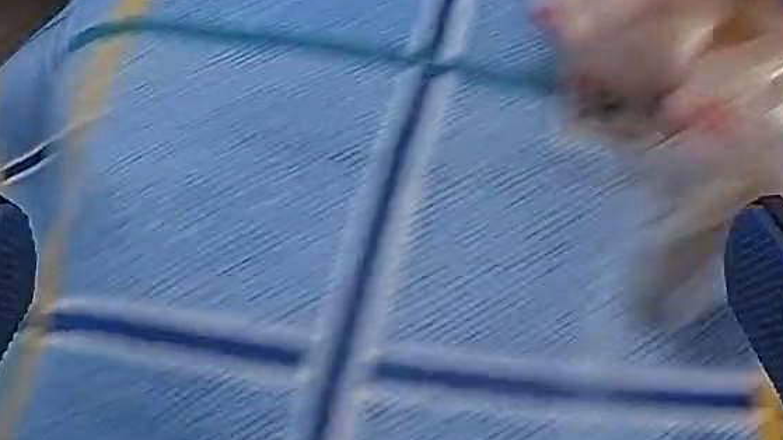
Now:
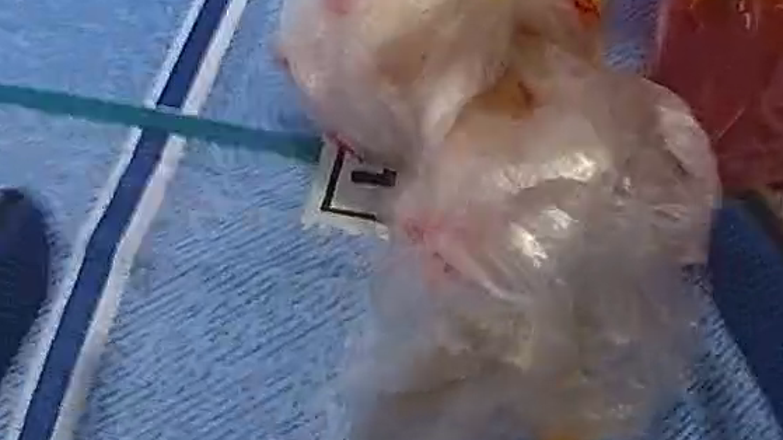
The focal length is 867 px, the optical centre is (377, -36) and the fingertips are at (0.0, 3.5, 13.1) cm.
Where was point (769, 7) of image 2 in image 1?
out of view
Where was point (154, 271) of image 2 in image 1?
[438, 177]
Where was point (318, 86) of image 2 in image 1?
[585, 27]
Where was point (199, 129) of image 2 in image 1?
[457, 69]
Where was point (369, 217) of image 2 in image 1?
[612, 133]
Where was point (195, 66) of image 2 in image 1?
[443, 22]
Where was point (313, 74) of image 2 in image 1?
[580, 18]
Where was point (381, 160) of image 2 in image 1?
[620, 89]
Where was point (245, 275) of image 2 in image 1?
[515, 180]
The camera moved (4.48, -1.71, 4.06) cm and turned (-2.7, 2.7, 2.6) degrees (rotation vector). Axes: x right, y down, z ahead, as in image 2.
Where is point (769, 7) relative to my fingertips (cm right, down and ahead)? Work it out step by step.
In image 1: out of view, so can't triangulate
Depth by eye ≈ 13.7 cm
Right of the camera ≈ 6.7 cm
Down from the camera ≈ 0.7 cm
From the fingertips = (right, down, depth) − fingertips = (6.7, 0.7, 13.7) − (0.0, 3.5, 13.1) = (6.7, -2.8, 0.6) cm
Between the fingers? no
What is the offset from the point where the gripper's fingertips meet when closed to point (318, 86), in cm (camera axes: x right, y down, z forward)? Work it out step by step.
In image 1: (585, 27)
Lens distortion: small
With the camera's turn undone = (585, 27) rotated by (2.7, -2.7, -2.6) degrees = (544, -23)
Parallax in x = 544 − 318 = 226 px
Pixels from centre = 544 − 377 = 167 px
Depth = (focal length × move right − pixels from centre × move ahead) ÷ parallax = (867 × 4.48 − 167 × 4.06) ÷ 226 = (3884.16 − 678.02) ÷ 226 = 3206.14 ÷ 226 = 14.2 cm
Right of the camera = (x − centre x) × depth ÷ focal length = (318 − 377) × 14.2 ÷ 867 = -1.0 cm
Down from the camera = (y − centre y) × depth ÷ focal length = (86 − (-36)) × 14.2 ÷ 867 = 2.0 cm
From the fingertips = (right, down, depth) − fingertips = (-1.0, 2.0, 14.2) − (0.0, 3.5, 13.1) = (-1.0, -1.5, 1.1) cm
Between the fingers? no
